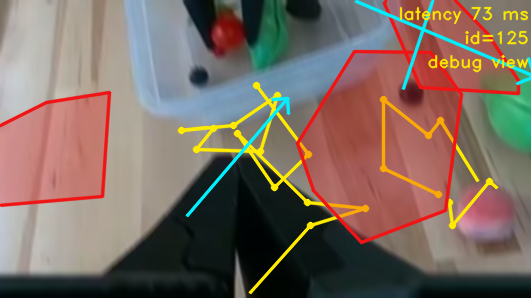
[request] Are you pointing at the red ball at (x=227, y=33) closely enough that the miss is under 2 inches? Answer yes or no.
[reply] Yes
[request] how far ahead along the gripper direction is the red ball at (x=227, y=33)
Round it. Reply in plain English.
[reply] The along-axis distance from the fingertips to the red ball at (x=227, y=33) works out to 10 inches.
